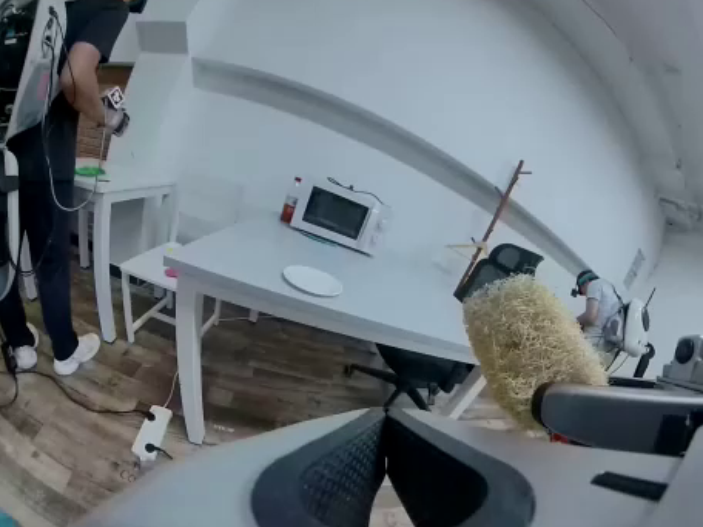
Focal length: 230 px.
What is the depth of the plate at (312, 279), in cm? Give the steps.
Real span ~ 15.2 cm
Opposite edges: (282, 273), (341, 288)
Apparent span = sqrt((341 - 282)**2 + (288 - 273)**2) = 61 px
Distance from the camera = focal length * real span / apparent span = 230 * 15.2 / 61 = 57.3 cm
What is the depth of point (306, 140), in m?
1.247
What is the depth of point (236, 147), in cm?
116.8
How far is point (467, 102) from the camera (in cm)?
119.9
